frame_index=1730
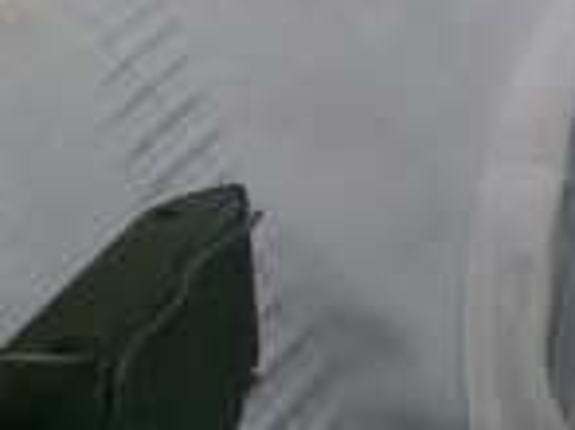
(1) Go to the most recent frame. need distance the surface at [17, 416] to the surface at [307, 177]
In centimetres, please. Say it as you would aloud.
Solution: Nine centimetres
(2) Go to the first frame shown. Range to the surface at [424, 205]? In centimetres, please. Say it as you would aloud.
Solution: Fifteen centimetres
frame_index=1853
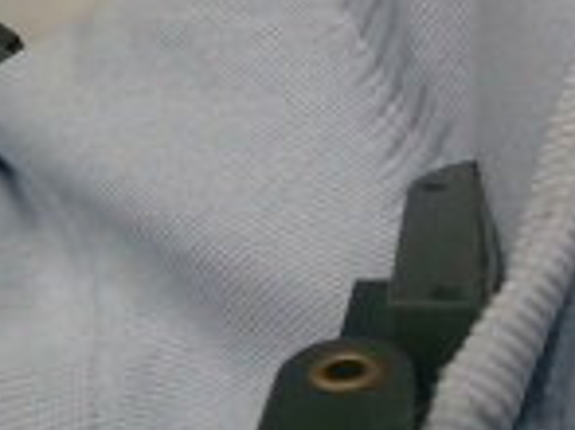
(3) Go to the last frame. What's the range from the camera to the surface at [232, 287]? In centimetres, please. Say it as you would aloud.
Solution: Thirteen centimetres
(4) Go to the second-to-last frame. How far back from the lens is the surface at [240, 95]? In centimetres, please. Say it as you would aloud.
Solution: Seventeen centimetres
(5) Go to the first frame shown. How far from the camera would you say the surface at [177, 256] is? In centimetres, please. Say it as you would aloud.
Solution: Nine centimetres
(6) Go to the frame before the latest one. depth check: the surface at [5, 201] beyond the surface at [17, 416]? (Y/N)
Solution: Y
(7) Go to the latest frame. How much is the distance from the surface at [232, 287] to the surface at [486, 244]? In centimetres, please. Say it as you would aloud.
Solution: Five centimetres
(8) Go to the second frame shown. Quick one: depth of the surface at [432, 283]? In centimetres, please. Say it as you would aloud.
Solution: Eight centimetres
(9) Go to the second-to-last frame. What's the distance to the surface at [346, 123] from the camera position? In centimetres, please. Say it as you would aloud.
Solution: Sixteen centimetres
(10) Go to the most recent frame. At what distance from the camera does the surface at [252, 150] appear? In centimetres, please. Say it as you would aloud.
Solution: Fourteen centimetres
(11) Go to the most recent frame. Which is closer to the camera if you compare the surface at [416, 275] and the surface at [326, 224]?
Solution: The surface at [416, 275]
